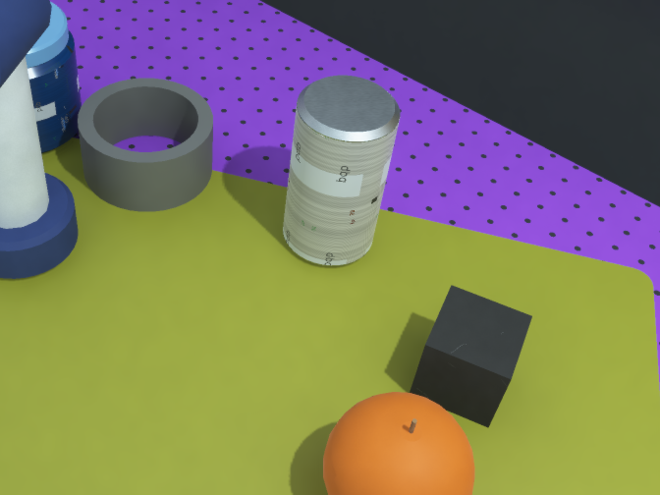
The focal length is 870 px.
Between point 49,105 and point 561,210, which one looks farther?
point 561,210

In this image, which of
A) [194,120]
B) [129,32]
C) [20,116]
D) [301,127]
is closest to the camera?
[20,116]

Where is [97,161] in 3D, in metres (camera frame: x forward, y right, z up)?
(0.606, -0.164, 0.061)

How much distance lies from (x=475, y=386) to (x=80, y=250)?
284 mm

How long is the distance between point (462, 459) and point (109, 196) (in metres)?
0.325

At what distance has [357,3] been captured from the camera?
105.1 cm

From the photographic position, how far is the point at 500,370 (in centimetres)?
50.3

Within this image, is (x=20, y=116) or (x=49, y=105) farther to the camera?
(x=49, y=105)

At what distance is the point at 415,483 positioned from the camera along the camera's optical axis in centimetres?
43.0

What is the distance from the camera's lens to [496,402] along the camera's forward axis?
1.701 feet

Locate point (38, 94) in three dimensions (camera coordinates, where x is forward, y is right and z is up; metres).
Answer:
(0.615, -0.209, 0.110)

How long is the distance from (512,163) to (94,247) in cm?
34.2

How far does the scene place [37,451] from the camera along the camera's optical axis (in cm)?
49.0

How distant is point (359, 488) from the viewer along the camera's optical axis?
0.435 metres

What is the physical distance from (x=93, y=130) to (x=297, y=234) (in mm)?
164

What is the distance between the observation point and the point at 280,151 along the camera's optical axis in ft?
2.276

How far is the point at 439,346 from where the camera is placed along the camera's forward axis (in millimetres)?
510
